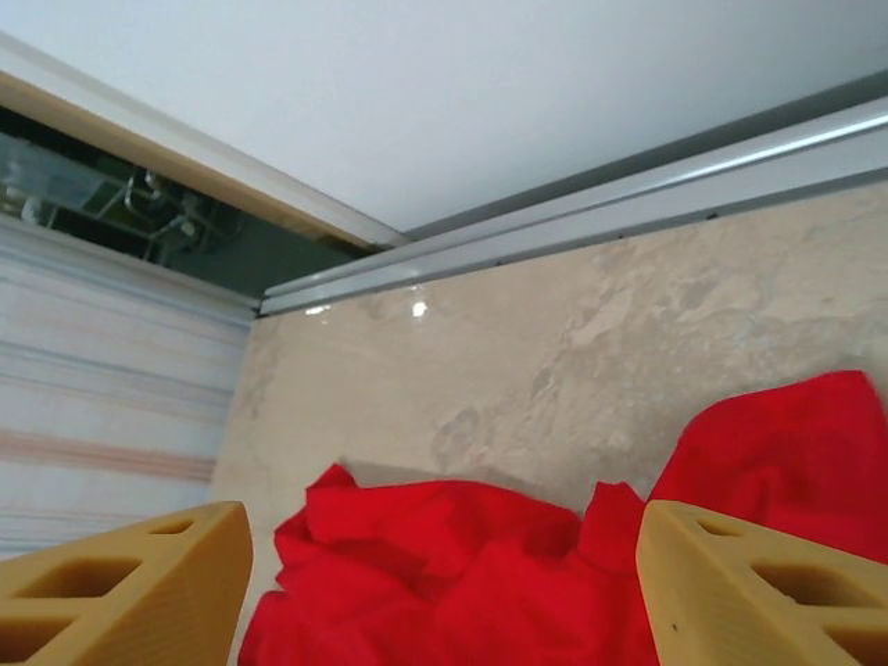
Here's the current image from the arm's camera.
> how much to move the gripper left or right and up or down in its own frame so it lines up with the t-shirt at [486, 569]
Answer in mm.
You'd move 25 mm right and 203 mm down.
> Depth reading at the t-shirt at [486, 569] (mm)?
About 326 mm from the camera.
